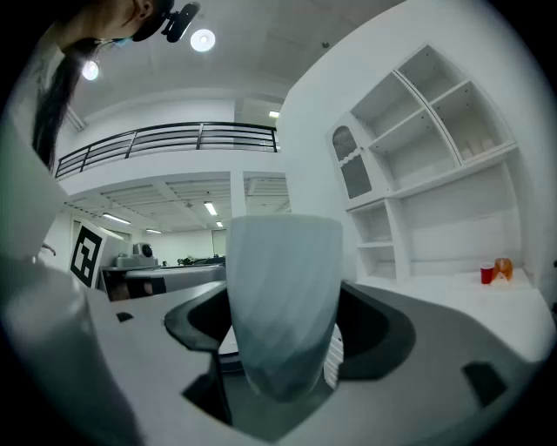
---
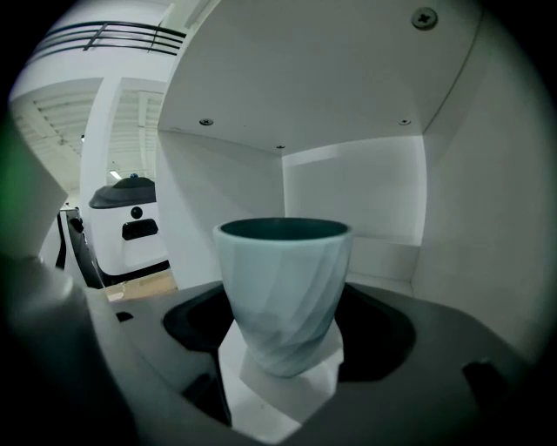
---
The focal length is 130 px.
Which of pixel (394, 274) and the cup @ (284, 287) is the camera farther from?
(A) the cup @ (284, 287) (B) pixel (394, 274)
(B) pixel (394, 274)
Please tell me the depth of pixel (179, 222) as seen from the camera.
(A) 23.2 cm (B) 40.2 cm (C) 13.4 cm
(C) 13.4 cm
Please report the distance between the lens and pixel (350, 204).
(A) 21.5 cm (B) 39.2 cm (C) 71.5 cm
(A) 21.5 cm
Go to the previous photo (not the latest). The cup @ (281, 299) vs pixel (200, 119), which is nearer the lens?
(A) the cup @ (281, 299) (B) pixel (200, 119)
(A) the cup @ (281, 299)
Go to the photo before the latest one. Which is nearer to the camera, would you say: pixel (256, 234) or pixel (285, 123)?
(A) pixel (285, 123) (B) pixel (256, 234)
(B) pixel (256, 234)
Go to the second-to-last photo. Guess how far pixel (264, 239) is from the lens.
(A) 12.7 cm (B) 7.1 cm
(B) 7.1 cm
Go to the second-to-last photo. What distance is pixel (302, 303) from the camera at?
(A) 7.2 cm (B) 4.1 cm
(A) 7.2 cm
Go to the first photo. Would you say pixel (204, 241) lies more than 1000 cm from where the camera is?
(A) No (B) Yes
(A) No
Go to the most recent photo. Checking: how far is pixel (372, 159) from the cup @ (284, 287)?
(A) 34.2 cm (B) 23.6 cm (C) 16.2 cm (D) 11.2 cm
(B) 23.6 cm
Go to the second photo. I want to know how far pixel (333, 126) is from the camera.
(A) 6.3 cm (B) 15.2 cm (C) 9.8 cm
(B) 15.2 cm
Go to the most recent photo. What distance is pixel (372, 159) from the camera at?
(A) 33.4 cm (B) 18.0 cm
(B) 18.0 cm
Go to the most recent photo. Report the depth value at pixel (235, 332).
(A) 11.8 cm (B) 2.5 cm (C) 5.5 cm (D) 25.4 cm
(A) 11.8 cm
